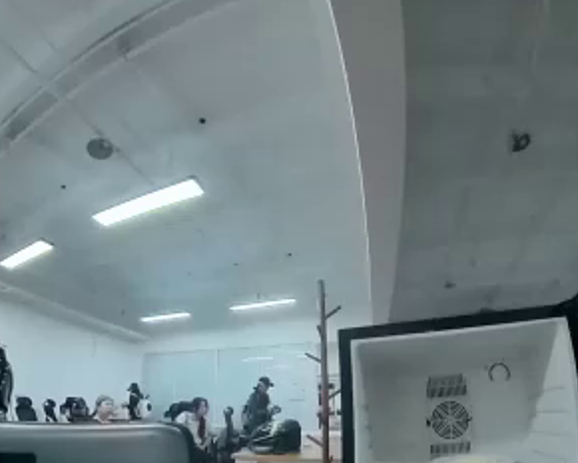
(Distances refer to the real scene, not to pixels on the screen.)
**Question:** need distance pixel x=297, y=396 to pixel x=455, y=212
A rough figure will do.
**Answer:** Roughly 3.4 metres.

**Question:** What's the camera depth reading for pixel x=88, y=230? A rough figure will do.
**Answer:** Roughly 3.7 metres.

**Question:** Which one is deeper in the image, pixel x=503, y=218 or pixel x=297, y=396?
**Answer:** Pixel x=297, y=396.

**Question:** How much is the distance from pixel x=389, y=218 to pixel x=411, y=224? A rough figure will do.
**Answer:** Roughly 2.3 metres.

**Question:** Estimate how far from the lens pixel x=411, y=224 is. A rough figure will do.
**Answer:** Roughly 3.8 metres.

